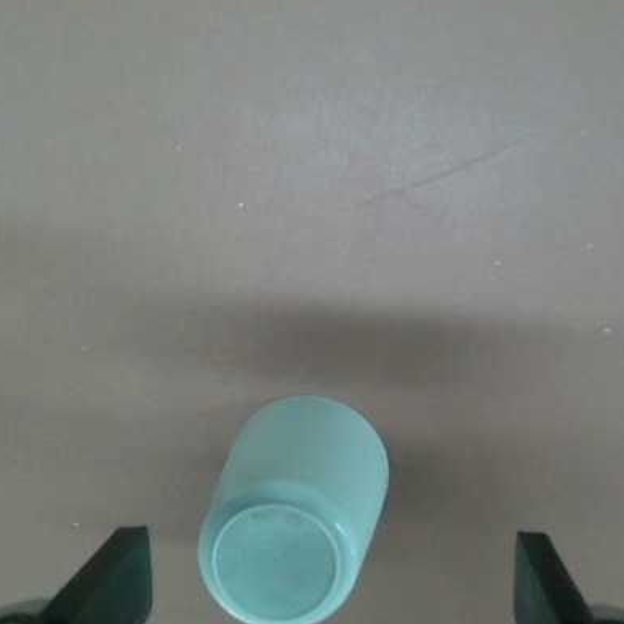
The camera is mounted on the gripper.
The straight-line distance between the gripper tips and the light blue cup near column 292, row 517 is 5 cm.
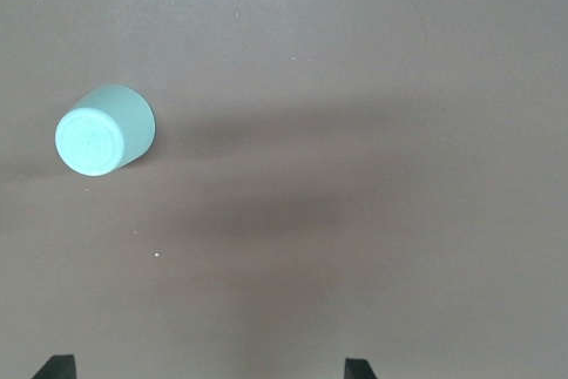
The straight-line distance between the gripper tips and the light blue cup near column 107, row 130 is 25 cm.
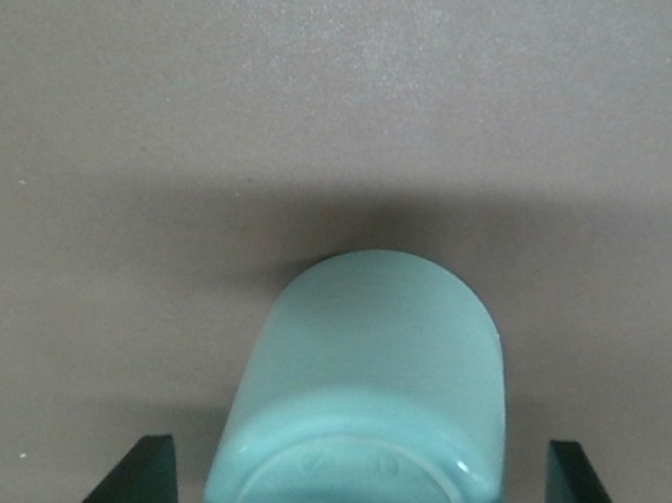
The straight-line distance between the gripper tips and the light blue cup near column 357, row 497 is 5 cm.
